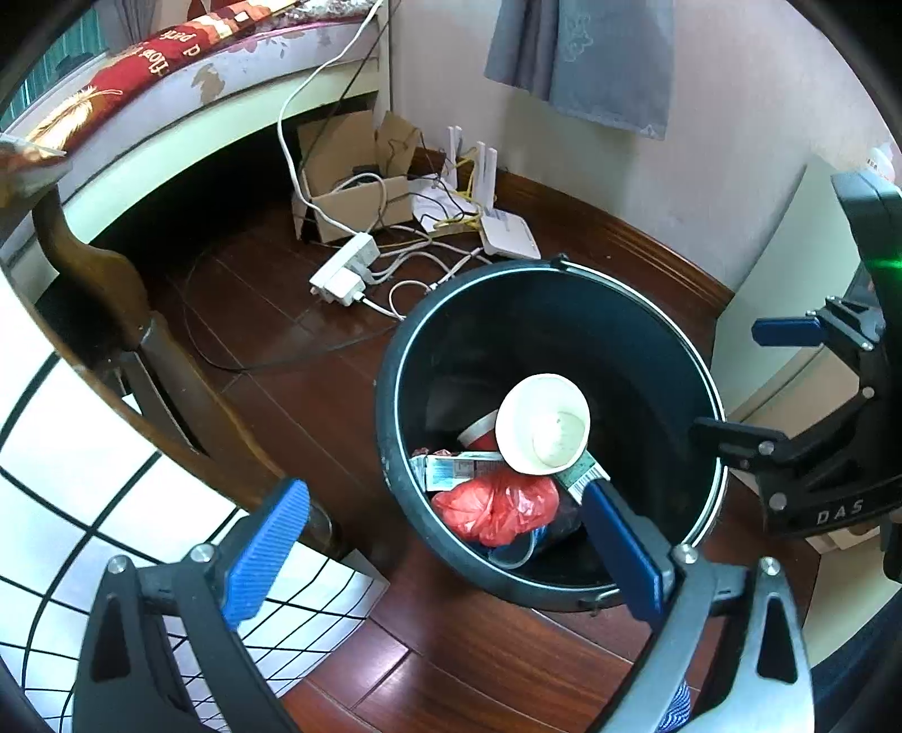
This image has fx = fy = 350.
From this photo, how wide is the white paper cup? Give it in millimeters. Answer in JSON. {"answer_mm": 70}
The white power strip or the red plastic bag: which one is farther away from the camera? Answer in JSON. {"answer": "white power strip"}
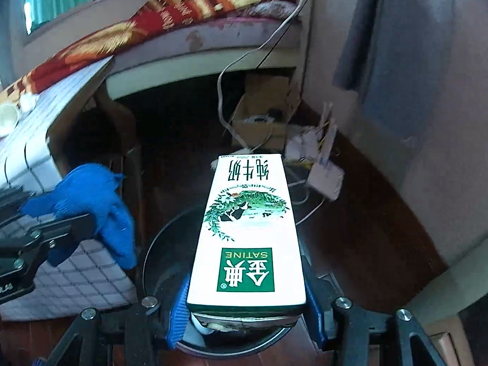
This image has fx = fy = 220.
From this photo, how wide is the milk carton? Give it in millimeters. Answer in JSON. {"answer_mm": 52}
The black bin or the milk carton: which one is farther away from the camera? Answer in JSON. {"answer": "black bin"}
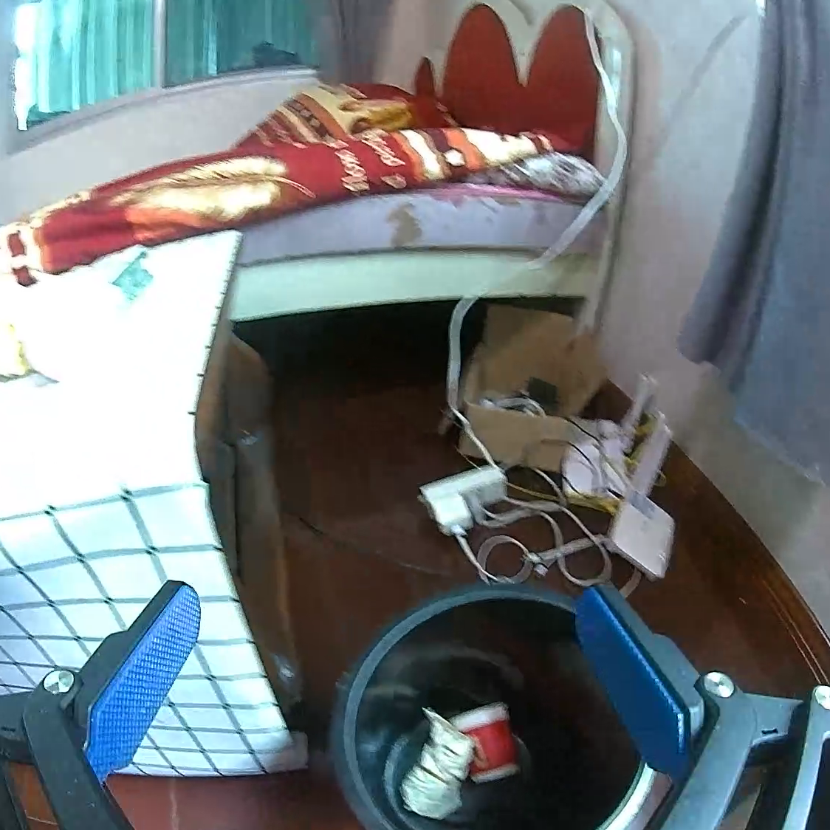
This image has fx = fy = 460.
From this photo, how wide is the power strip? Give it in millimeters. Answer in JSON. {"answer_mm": 87}
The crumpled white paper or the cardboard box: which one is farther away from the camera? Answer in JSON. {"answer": "cardboard box"}
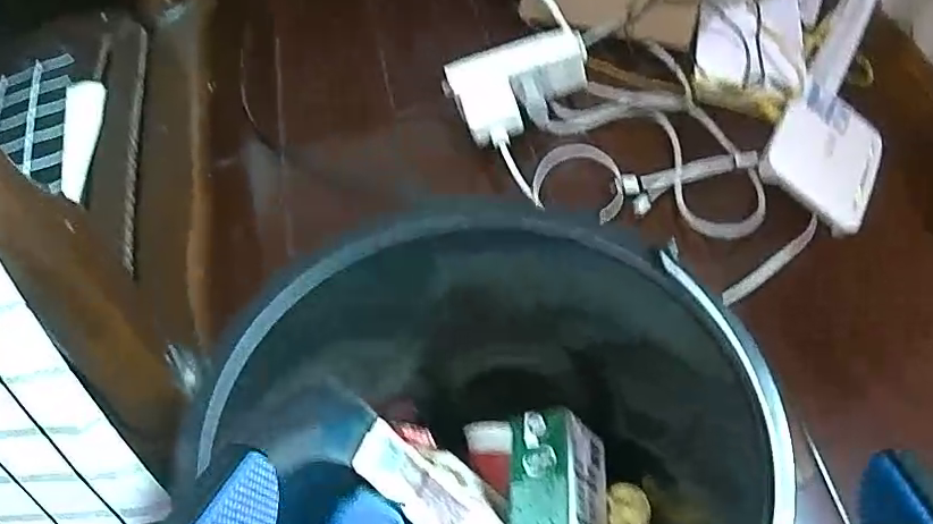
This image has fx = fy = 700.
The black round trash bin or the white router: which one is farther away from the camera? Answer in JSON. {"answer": "white router"}
